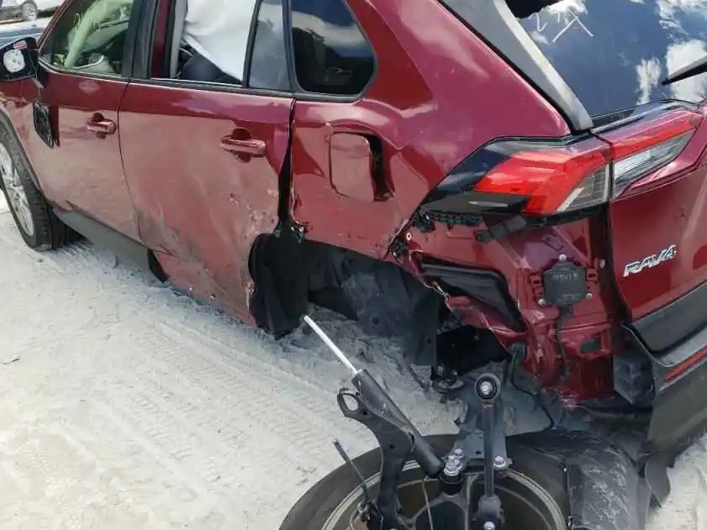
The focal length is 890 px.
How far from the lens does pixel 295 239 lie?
343 centimetres

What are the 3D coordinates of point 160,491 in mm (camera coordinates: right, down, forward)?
(-698, 822, 3354)

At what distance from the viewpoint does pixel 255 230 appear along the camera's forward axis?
11.3 feet

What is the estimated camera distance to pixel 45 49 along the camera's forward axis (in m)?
5.00

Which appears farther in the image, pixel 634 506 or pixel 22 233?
pixel 22 233

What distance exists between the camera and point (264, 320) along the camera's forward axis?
370 cm

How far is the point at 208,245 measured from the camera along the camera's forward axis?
12.4 feet

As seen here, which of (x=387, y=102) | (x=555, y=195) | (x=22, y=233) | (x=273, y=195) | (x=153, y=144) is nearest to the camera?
(x=555, y=195)

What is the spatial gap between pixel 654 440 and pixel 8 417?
273 centimetres

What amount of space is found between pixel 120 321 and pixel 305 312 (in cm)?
139

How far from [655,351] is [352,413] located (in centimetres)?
88

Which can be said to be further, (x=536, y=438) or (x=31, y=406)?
(x=31, y=406)

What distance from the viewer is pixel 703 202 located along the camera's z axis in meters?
2.52

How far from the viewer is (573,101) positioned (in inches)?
92.2

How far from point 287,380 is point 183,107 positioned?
1251 millimetres

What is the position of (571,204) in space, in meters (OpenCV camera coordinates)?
(0.56, -0.16, 2.25)

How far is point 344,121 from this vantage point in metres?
2.85

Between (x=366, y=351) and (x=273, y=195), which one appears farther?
(x=366, y=351)

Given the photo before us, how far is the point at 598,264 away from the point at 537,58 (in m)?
0.59

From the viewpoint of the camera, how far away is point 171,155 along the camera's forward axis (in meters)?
3.78

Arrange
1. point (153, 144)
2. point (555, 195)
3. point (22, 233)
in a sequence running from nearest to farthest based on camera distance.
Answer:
point (555, 195) → point (153, 144) → point (22, 233)

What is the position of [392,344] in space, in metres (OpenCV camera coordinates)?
(0.18, 0.36, 4.07)

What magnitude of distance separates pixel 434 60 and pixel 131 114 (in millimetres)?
1901
